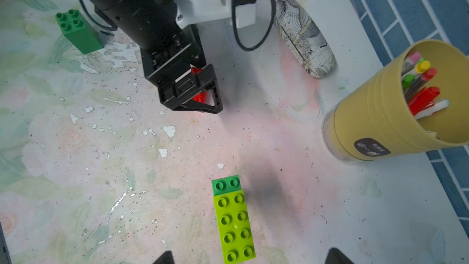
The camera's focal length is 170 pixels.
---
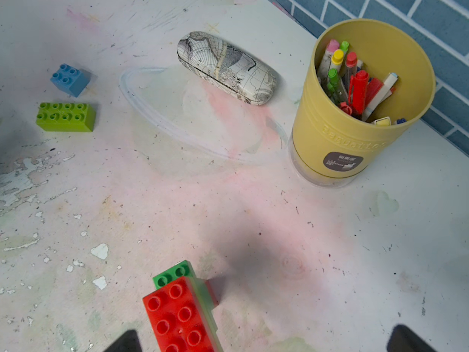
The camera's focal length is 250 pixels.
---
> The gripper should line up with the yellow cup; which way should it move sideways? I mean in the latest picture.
Right
